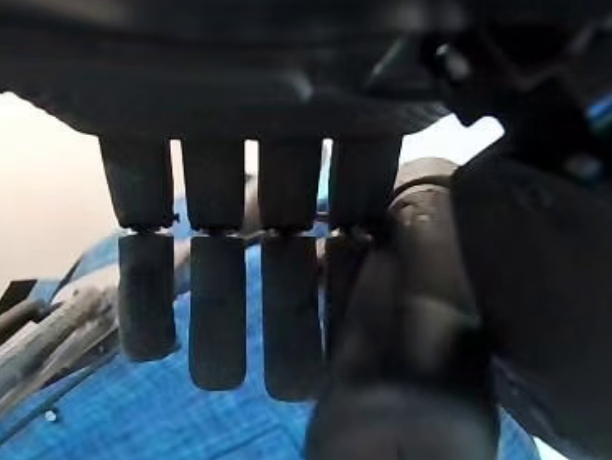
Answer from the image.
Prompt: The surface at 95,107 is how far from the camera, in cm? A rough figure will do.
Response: approx. 8 cm

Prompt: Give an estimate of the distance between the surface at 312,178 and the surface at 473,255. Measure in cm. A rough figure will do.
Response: approx. 4 cm

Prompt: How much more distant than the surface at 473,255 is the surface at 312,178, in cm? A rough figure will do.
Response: approx. 3 cm

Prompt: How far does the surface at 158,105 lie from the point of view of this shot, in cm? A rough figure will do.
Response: approx. 8 cm

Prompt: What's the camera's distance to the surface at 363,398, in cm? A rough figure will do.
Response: approx. 9 cm

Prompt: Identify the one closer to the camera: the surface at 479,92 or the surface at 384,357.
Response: the surface at 479,92

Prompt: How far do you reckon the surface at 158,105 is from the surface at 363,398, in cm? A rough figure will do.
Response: approx. 6 cm

